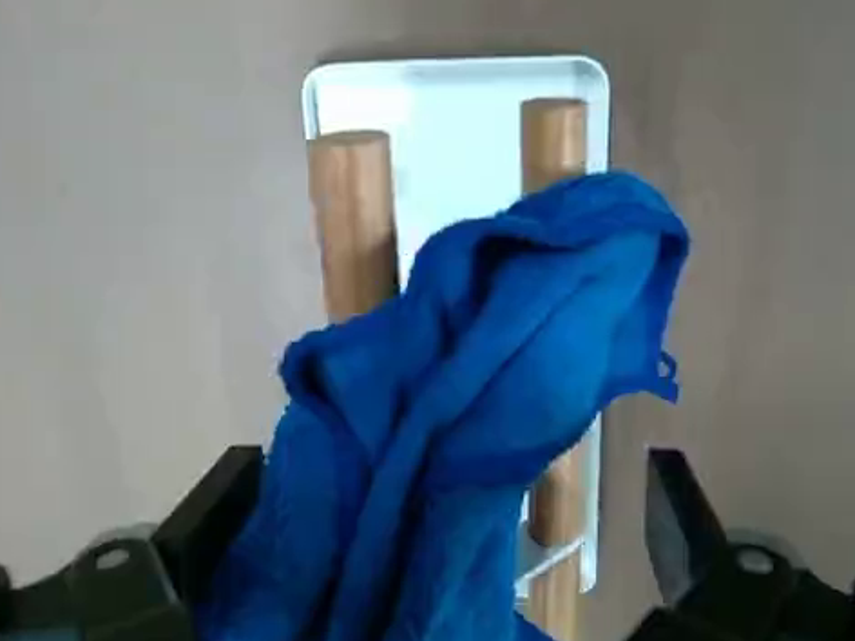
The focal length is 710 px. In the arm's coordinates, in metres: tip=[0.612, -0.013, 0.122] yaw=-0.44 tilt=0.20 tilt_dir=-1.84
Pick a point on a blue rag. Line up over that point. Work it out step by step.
Blue rag: pixel (435, 402)
Where the gripper would land: (460, 464)
Error right in the picture ≈ -0.003 m
Error up in the picture ≈ 0.032 m
Picture right, in the arm's axes = (cos(yaw), sin(yaw)) = (cos(-0.44), sin(-0.44)) = (0.905, -0.426)
Picture up, in the arm's axes = (-sin(yaw), cos(yaw)) = (0.426, 0.905)
Move = error right × picture right + error up × picture up = -0.003 × (0.905, -0.426) + 0.032 × (0.426, 0.905) = (0.011, 0.030) m
New position = tip + move = (0.612, -0.013) + (0.011, 0.030) = (0.623, 0.017) m
Distance to move = √(0.011² + 0.030²) = 0.032 m
Already lined up (within 0.02 m)? 0.032 ≥ 0.02, so no
